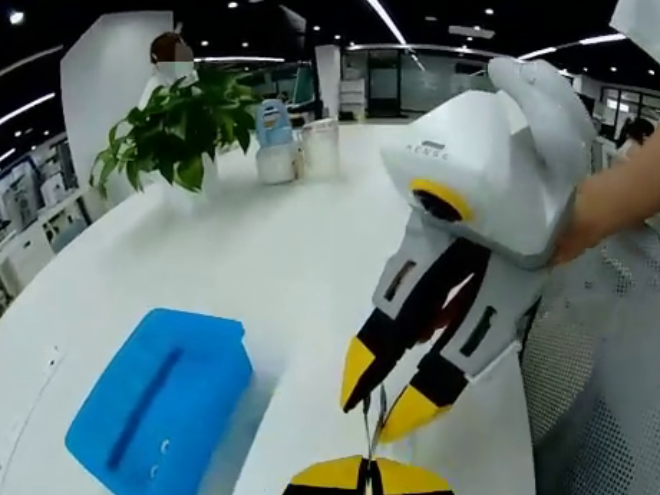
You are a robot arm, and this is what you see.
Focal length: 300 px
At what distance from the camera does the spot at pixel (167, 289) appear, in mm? About 393mm
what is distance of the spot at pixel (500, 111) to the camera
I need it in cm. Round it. About 9cm
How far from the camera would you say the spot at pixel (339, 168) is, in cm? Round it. About 71cm
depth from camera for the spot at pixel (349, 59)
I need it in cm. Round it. About 507cm
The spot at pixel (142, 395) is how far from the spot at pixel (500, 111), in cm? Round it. About 33cm
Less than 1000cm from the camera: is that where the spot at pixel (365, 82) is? Yes
